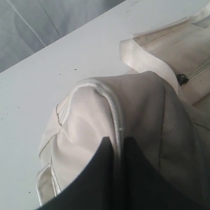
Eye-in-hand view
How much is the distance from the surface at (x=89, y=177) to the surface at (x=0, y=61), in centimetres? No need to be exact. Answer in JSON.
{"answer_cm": 57}
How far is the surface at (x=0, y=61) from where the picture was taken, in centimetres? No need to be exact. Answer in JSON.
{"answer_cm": 57}
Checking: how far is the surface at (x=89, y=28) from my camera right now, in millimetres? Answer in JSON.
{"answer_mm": 494}
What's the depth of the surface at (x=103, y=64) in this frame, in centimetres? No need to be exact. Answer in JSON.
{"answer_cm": 42}
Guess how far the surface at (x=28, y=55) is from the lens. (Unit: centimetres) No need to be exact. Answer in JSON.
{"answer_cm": 58}
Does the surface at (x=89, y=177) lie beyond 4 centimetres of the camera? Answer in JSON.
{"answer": true}
